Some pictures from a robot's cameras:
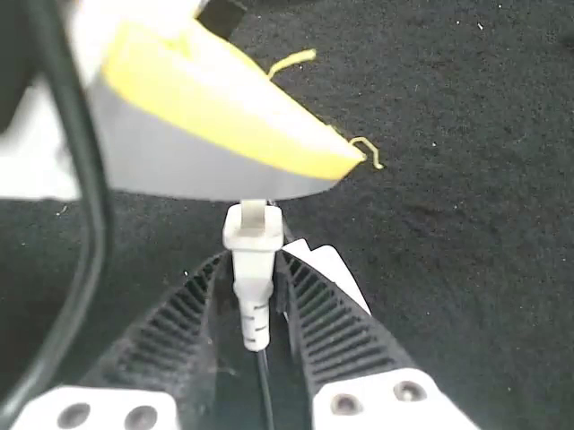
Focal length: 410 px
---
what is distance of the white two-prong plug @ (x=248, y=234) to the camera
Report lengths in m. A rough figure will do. 0.12 metres
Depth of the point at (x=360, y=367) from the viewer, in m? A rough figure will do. 0.08 metres
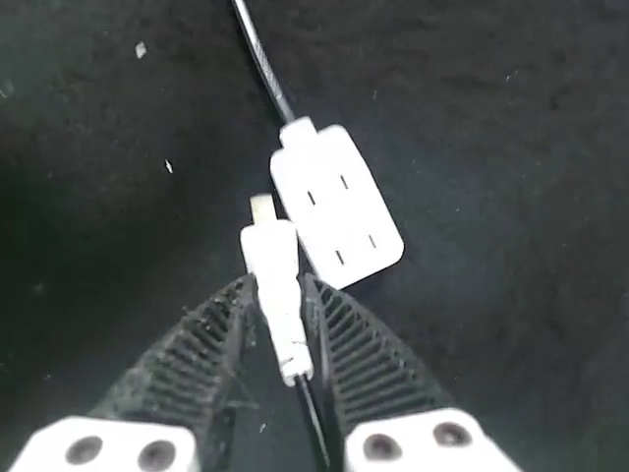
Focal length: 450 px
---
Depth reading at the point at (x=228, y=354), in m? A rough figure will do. 0.10 metres
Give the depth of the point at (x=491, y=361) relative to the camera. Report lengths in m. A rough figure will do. 0.17 metres
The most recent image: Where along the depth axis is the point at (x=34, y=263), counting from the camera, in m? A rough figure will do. 0.16 metres
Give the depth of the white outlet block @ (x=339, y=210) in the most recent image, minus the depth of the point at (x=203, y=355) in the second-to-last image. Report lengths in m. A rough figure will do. 0.06 metres
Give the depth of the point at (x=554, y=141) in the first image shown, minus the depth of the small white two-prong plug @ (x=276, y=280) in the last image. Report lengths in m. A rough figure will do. 0.09 metres
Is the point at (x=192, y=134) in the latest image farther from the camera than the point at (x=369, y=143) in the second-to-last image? No
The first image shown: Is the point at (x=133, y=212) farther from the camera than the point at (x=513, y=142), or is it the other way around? The point at (x=513, y=142)
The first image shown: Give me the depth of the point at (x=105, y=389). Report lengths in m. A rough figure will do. 0.08 metres
